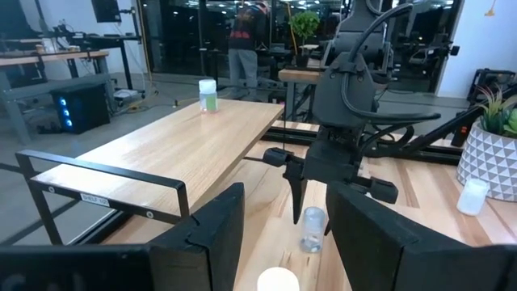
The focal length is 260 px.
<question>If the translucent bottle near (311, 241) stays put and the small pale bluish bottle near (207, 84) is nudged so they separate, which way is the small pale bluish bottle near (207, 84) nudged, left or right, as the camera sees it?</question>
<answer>left</answer>
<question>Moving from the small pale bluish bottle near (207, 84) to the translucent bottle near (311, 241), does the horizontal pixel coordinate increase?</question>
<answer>yes</answer>
